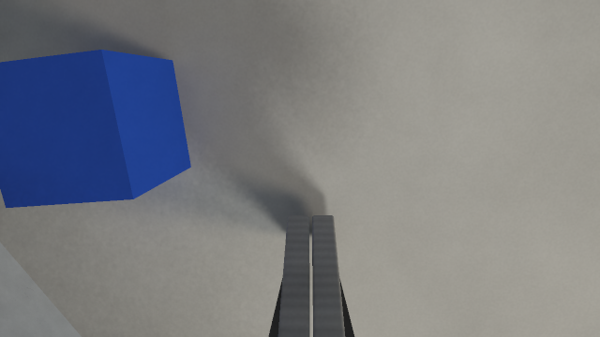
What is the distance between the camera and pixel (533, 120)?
Roughly 0.096m
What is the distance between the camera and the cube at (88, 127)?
Roughly 0.076m
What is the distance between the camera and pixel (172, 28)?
Roughly 0.100m
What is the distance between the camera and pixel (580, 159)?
Roughly 0.097m
